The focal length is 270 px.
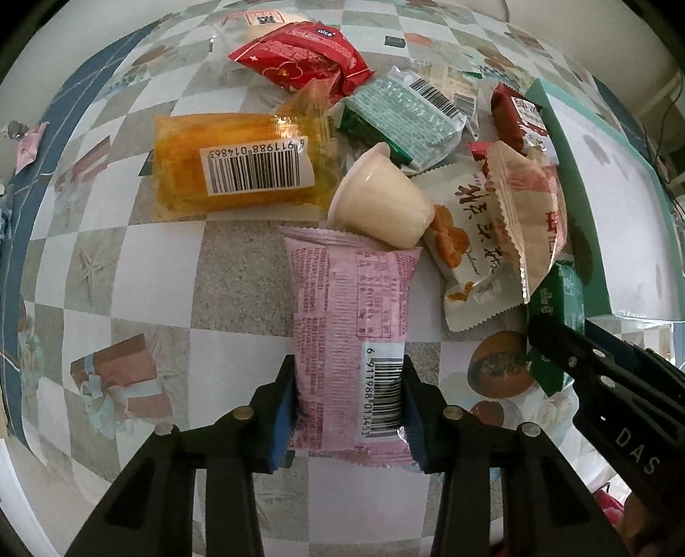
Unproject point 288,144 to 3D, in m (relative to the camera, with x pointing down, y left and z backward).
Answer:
(-0.061, 0.024, -0.110)

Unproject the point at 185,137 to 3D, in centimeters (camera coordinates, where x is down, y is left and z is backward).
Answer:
(-6.5, 7.1, -9.6)

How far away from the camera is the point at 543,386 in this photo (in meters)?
0.11

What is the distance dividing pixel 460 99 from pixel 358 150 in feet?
0.29

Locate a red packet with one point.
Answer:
[301,56]

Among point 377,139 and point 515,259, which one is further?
point 377,139

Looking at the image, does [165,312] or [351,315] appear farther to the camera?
[165,312]

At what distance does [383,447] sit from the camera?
91 mm

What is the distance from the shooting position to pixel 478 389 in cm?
12.6

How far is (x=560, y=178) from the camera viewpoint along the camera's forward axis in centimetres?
15.5

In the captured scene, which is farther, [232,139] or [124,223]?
[124,223]

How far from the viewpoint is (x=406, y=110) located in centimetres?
12.6

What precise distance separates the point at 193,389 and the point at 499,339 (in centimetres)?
17.1

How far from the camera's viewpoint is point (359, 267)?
10.2 centimetres

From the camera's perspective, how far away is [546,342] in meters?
0.10

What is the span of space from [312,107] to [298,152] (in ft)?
0.10

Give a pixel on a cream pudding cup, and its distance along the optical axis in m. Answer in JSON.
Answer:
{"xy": [381, 197], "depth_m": 0.109}

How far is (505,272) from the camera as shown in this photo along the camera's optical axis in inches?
4.92

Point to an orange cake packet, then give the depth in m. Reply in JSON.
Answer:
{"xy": [231, 166], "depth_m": 0.107}

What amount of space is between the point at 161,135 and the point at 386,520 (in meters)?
0.23

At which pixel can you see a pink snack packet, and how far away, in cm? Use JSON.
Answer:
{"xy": [341, 321], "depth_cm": 9.4}
